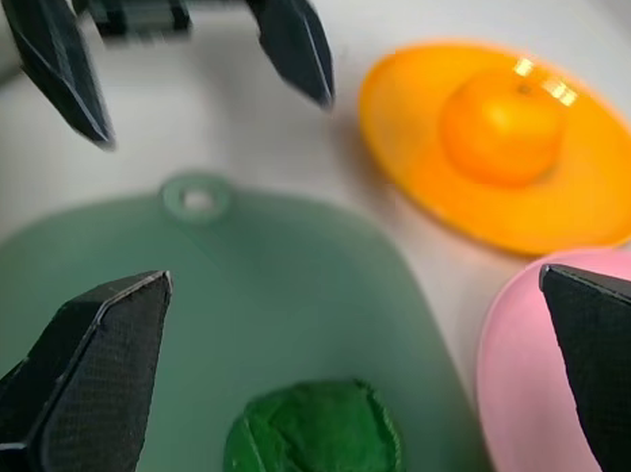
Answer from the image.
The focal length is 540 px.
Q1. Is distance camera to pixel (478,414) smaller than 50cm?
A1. yes

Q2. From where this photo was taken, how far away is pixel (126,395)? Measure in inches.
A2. around 3.0in

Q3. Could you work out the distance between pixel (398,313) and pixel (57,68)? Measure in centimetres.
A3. around 18.0cm

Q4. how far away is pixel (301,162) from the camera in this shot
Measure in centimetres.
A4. around 31.5cm

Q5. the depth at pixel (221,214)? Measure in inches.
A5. around 10.9in

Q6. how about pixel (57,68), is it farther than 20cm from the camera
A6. no

